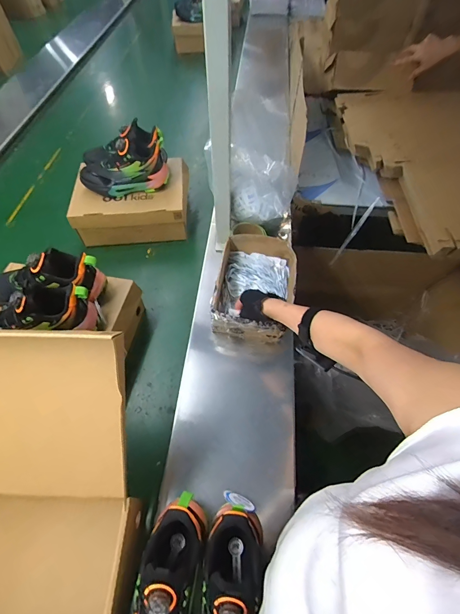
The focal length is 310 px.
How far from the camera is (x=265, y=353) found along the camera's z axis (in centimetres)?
74.1

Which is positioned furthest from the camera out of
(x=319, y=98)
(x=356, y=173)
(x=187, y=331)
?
(x=319, y=98)

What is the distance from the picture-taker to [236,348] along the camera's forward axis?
0.75 m

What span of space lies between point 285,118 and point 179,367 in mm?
681

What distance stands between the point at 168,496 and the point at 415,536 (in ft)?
1.58

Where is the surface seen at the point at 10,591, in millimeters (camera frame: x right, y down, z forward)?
(-363, 471, 514)

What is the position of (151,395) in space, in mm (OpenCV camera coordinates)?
(-170, 191, 669)

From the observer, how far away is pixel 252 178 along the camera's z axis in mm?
758

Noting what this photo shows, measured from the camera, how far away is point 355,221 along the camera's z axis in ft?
3.09

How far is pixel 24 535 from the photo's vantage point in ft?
1.79

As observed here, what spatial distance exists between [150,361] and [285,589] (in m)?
0.52

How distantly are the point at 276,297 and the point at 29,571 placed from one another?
0.64 m

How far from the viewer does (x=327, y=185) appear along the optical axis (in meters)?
1.07

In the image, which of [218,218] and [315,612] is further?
[218,218]

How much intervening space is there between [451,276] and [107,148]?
1.15m

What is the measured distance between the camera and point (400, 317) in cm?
139.6

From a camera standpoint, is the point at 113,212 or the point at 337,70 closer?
the point at 113,212

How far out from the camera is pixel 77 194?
2.727 feet

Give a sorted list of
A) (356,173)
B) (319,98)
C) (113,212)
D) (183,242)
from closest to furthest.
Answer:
(113,212), (183,242), (356,173), (319,98)

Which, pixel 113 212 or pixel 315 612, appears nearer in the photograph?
pixel 315 612

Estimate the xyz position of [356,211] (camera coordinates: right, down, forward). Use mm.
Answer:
(387, -292, 953)

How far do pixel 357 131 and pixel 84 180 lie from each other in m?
0.97

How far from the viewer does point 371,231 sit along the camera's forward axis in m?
1.02
